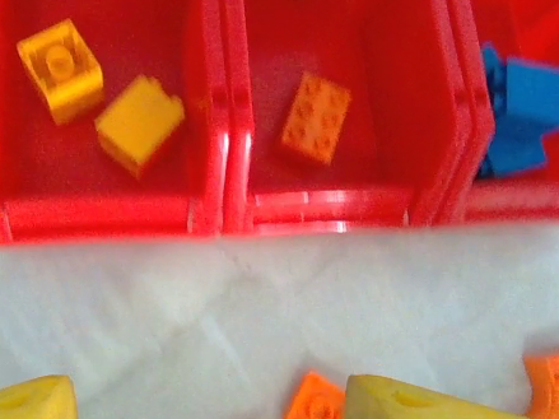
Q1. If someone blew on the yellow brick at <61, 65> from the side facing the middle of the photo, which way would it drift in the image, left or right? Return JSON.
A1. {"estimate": "left"}

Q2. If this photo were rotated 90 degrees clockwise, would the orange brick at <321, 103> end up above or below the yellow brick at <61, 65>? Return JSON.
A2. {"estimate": "below"}

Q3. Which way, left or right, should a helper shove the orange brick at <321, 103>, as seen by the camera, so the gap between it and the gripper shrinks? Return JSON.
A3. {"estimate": "left"}

